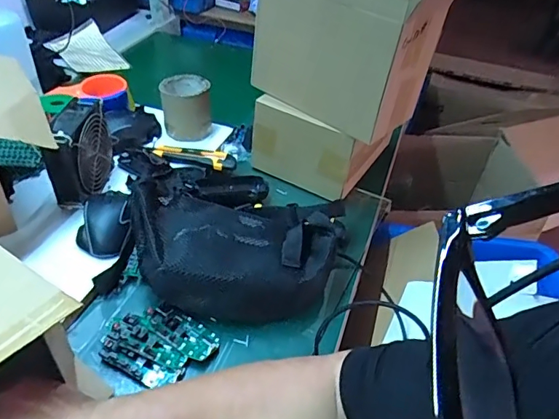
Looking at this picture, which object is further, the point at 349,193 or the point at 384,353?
the point at 349,193

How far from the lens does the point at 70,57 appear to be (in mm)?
1093

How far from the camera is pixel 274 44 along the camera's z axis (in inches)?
30.12

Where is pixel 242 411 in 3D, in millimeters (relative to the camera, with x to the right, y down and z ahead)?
(-32, 175, 404)

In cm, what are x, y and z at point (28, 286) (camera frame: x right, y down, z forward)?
(-21.7, 6.7, 40.4)

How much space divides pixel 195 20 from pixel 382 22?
1.016 metres

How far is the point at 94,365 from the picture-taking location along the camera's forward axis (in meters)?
0.497

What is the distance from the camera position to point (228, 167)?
0.750 metres

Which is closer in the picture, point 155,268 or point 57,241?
point 155,268

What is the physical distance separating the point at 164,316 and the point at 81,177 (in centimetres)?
24.1

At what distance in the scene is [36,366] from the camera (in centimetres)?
41.5

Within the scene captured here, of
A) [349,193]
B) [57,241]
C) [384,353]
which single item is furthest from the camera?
[349,193]

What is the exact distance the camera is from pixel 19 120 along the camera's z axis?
569 millimetres

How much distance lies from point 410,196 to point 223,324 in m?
0.821

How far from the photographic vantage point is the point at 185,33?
138.6 cm

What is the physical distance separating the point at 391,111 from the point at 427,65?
11.7 cm

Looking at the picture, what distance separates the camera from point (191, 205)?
604 millimetres

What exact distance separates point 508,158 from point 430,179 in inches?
9.19

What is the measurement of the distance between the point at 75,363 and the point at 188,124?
0.452 metres

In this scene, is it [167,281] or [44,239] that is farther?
[44,239]

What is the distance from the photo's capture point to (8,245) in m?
0.620

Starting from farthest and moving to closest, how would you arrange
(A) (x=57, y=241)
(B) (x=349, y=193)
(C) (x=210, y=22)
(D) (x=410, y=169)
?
(C) (x=210, y=22)
(D) (x=410, y=169)
(B) (x=349, y=193)
(A) (x=57, y=241)

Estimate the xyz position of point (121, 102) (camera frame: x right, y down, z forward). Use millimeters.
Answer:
(-274, -186, 812)
